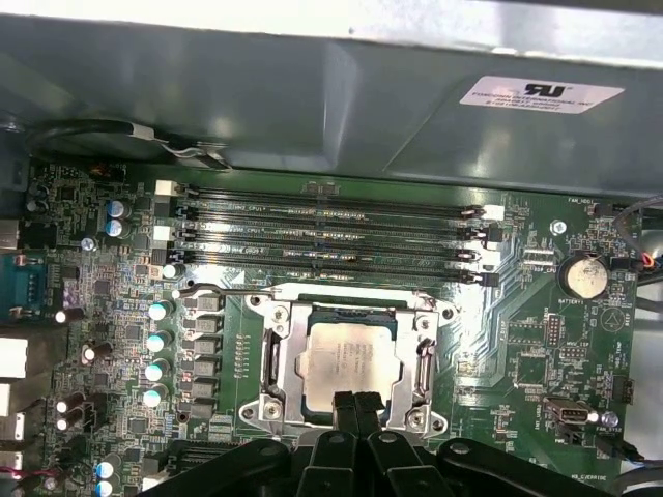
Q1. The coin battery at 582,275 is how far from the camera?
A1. 7.8 inches.

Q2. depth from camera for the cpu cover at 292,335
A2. 7.7 inches.

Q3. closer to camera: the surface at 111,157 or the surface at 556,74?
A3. The surface at 556,74.

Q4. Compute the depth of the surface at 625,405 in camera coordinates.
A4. 8.1 inches.

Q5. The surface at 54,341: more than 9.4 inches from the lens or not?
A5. No.

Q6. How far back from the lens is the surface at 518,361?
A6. 8.0 inches.

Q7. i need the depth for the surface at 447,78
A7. 3.4 inches.

